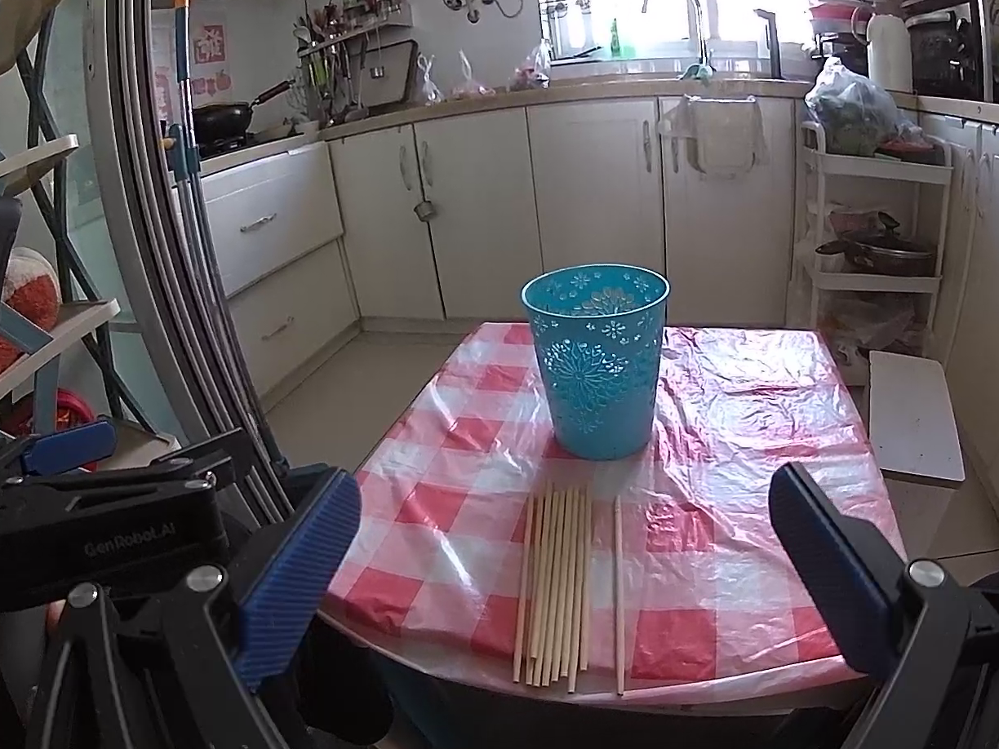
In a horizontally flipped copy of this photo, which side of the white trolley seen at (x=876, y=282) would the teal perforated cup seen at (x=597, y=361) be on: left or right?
Right
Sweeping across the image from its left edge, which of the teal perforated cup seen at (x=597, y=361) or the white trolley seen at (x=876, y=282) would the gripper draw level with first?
The teal perforated cup
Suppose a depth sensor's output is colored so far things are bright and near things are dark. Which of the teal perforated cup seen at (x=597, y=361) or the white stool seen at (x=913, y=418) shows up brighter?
The white stool
